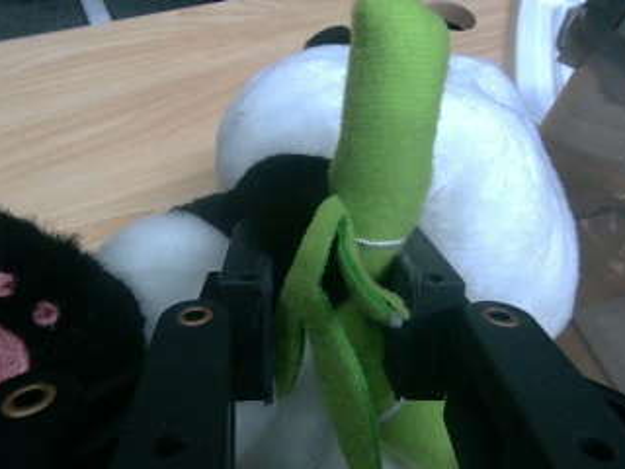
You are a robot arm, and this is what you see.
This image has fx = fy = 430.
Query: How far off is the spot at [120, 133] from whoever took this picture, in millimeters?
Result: The camera is 272 mm from the spot at [120, 133].
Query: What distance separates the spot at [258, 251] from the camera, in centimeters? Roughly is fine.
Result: It's about 9 cm away.
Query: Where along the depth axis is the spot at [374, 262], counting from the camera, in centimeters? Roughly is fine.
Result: Approximately 9 cm.
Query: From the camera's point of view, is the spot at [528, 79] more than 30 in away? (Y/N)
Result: N
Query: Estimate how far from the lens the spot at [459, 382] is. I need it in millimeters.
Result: It's about 74 mm away.
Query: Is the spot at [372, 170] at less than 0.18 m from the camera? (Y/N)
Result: Y
